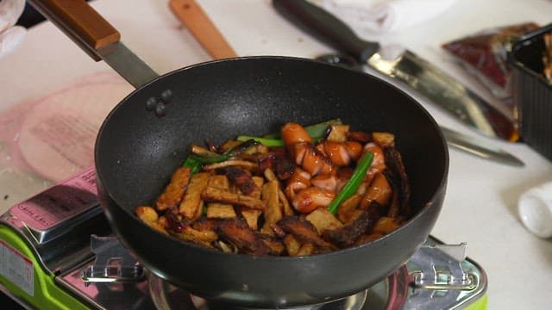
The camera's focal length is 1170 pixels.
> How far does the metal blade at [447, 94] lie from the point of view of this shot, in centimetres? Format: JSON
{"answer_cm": 111.9}
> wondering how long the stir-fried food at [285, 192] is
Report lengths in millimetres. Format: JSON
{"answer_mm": 201}
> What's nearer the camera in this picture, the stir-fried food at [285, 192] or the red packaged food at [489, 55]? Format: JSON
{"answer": "stir-fried food"}
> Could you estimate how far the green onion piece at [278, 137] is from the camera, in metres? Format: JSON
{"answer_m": 0.926}
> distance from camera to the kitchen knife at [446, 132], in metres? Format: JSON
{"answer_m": 1.070}
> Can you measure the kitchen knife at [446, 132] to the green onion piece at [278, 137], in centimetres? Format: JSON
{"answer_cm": 21.1}
